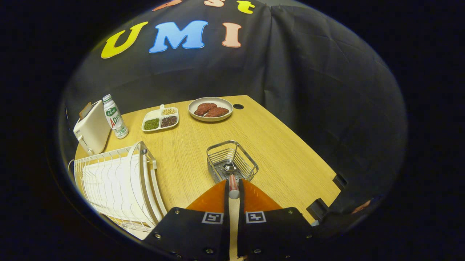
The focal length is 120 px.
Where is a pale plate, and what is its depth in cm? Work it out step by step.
Position in the image: (220, 102)
Endpoints: (188, 109), (233, 109)
Span in the image = 233 - 188 = 45 px
Actual span ≈ 20.4 cm
Distance = focal length * actual span / span in the image = 120 * 20.4 / 45 = 54.4 cm
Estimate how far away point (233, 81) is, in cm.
81.0
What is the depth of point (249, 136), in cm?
42.5
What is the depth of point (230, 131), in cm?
43.7
